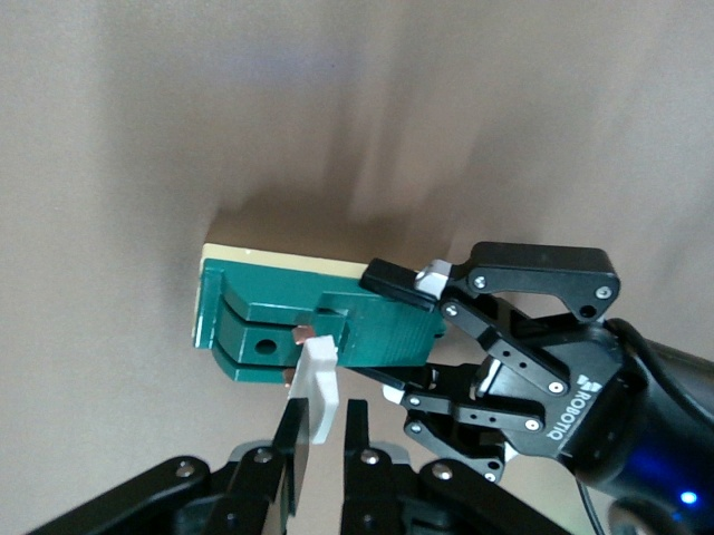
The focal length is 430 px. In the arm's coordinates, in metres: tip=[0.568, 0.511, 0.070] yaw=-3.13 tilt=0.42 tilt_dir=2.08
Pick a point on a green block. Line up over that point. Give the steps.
Green block: at (336, 324)
Where the gripper would land: (310, 326)
Error right in the image ≈ 0.008 m
Error up in the image ≈ 0.024 m
Image right, in the arm's axes = (cos(yaw), sin(yaw)) = (cos(-3.13), sin(-3.13)) = (-1.000, -0.012)
Image up, in the arm's axes = (-sin(yaw), cos(yaw)) = (0.012, -1.000)
Move = error right · image right + error up · image up = 0.008 · (-1.000, -0.012) + 0.024 · (0.012, -1.000) = (-0.008, -0.024) m
New position = tip + move = (0.568, 0.511) + (-0.008, -0.024) = (0.560, 0.487) m
Length of the move = √((-0.008)² + (-0.024)²) = 0.025 m
Lined up before the move (within 0.02 m)? 0.025 ≥ 0.02, so no
